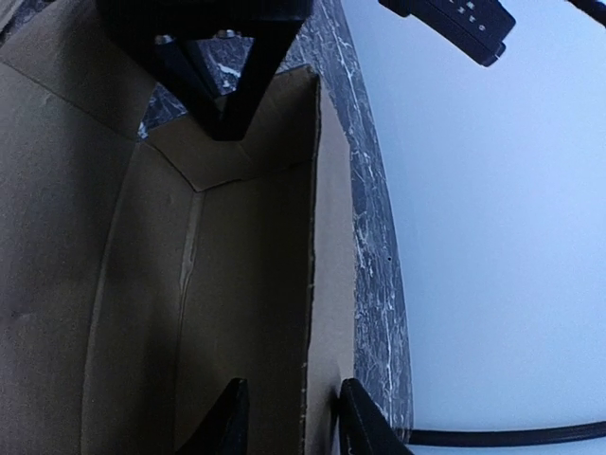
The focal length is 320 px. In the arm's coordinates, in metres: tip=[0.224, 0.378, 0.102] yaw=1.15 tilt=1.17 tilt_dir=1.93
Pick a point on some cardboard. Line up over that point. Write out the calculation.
Cardboard: at (175, 264)
Where the gripper would land: (295, 393)
Gap right in the picture ≈ 0.018 m (measured in the arm's xy plane; from this camera angle, the point appears left of the landing spot)
Gap up in the picture ≈ 0.050 m
Picture right, in the arm's axes = (cos(yaw), sin(yaw)) = (cos(1.15), sin(1.15)) = (0.408, 0.913)
Picture up, in the arm's axes = (-sin(yaw), cos(yaw)) = (-0.913, 0.408)
Move = gap right × picture right + gap up × picture up = 0.018 × (0.408, 0.913) + 0.050 × (-0.913, 0.408) = (-0.038, 0.037) m
Goal = tip + move = (0.224, 0.378) + (-0.038, 0.037) = (0.186, 0.415) m
Distance to move = √((-0.038)² + 0.037²) = 0.053 m
Lined up to begin with (within 0.02 m)? 0.053 ≥ 0.02, so no
